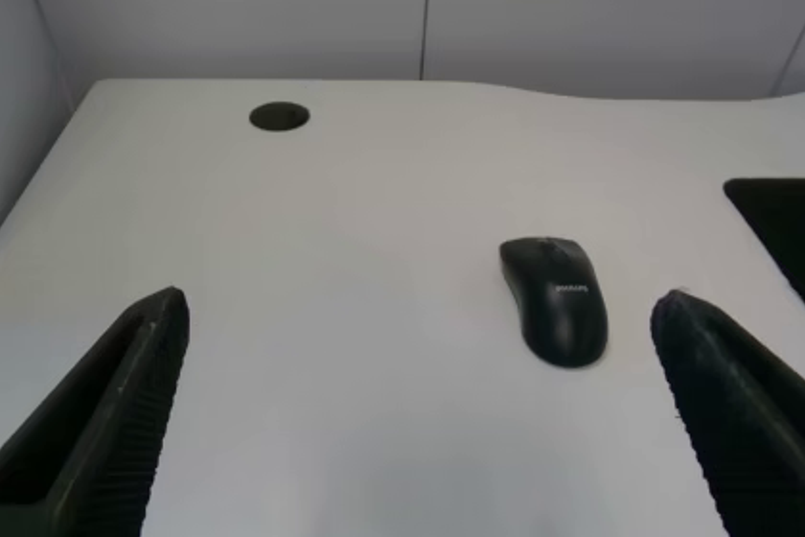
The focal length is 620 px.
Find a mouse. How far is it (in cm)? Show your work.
Location: (547, 265)
Edges: (519, 311), (598, 287)
Apparent size = √((598 - 519)² + (311 - 287)²) = 83 px
Real size ≈ 5.1 cm
Depth = focal length × real size / apparent size = 620 × 5.1 / 83 = 38.1 cm
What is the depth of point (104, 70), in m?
0.688
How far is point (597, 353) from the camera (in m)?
0.392
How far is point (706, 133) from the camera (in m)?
0.602
